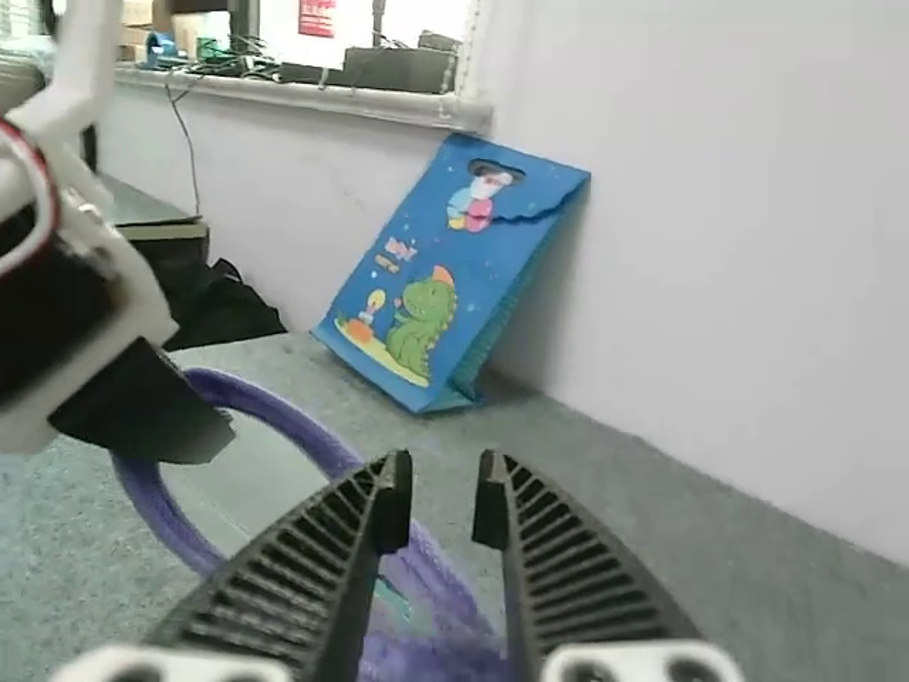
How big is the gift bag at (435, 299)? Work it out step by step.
Actual size ≈ 26.0 cm
Edges: (379, 388), (528, 154)
Size in the image = √((528 − 379)² + (388 − 154)²) = 277 px
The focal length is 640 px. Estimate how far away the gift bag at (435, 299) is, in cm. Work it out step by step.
Distance = focal length × actual size ÷ size in the image = 640 × 26.0 ÷ 277 = 60.1 cm
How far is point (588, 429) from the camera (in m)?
0.576
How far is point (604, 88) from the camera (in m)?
0.546
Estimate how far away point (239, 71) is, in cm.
109.2
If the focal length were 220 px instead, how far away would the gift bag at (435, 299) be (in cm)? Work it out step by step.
Distance = focal length × actual size ÷ size in the image = 220 × 26.0 ÷ 277 = 20.6 cm
